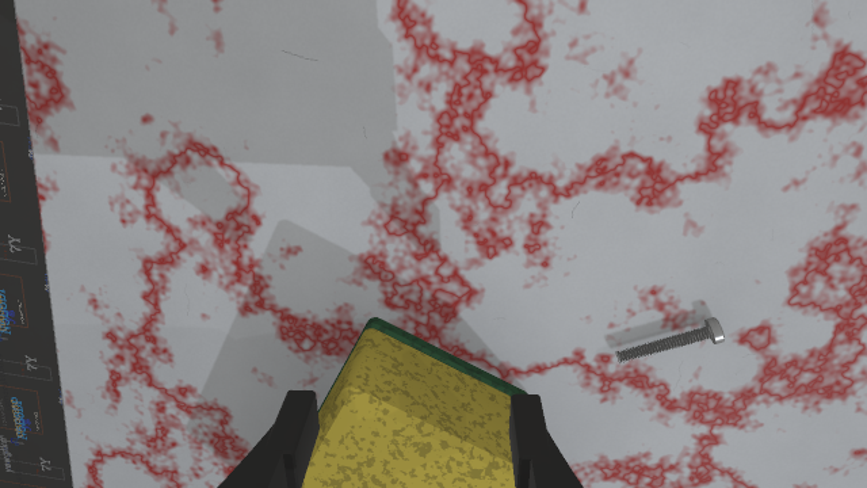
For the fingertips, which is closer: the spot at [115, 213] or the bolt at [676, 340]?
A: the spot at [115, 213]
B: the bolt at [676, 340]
B
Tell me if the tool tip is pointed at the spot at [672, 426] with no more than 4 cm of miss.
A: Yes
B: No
B
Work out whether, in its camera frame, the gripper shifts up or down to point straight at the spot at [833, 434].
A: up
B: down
B
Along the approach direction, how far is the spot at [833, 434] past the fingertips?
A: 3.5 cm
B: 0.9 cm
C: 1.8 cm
A
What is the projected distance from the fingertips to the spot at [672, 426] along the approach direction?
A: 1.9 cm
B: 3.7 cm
B
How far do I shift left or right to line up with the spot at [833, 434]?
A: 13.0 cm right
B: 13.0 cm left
A
